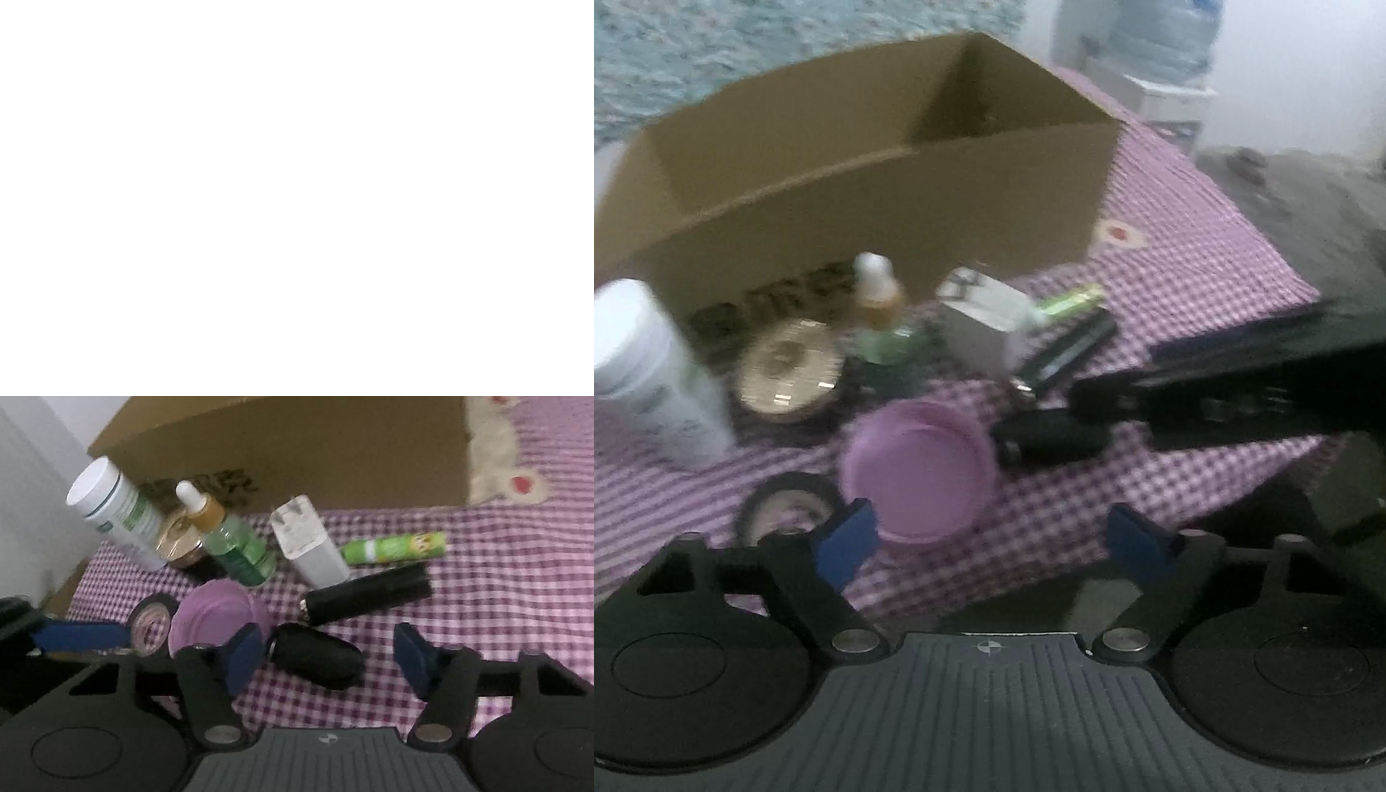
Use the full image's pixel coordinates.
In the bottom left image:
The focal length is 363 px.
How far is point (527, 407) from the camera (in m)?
0.267
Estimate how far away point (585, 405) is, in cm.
24.6
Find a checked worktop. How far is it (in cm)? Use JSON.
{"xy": [548, 600], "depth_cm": 17.8}
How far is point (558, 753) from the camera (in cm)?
4.5
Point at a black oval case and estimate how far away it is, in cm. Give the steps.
Pixel: (316, 656)
Opposite edges: (307, 680), (326, 633)
Size in the image = √((326 - 307)² + (680 - 633)²) = 51 px
Actual size ≈ 2.9 cm
Depth = focal length × actual size / size in the image = 363 × 2.9 / 51 = 20.6 cm
